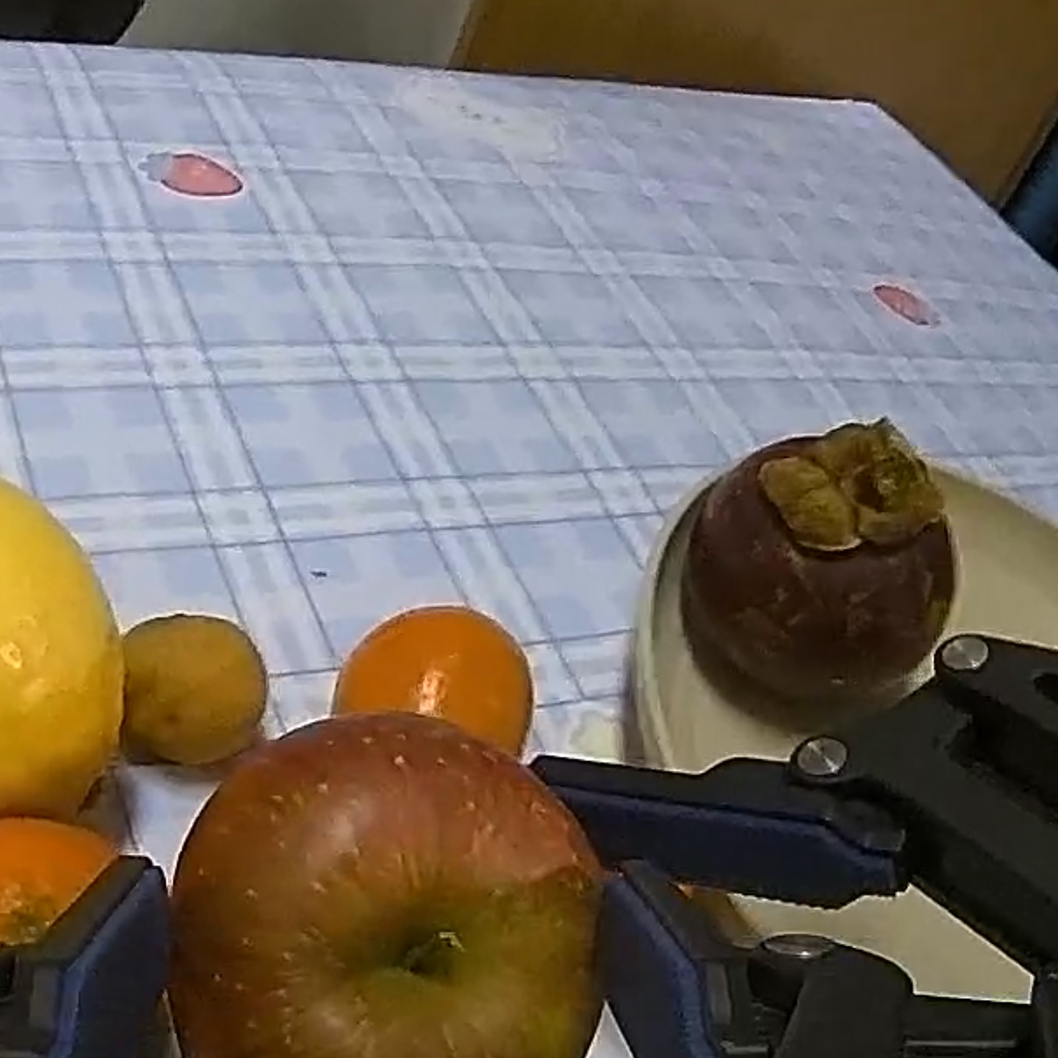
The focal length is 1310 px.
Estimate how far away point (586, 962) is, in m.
0.142
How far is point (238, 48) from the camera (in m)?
1.264
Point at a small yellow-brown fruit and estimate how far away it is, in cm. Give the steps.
Pixel: (196, 688)
Edge pixels: (194, 765), (196, 616)
Size in pixels = sqrt((196 - 194)^2 + (765 - 616)^2) = 149 px
Physical size: about 2.5 cm
Depth = focal length * physical size / size in pixels = 1310 * 2.5 / 149 = 22.0 cm
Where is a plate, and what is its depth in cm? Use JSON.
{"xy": [1032, 584], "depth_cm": 33.3}
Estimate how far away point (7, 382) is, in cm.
28.5
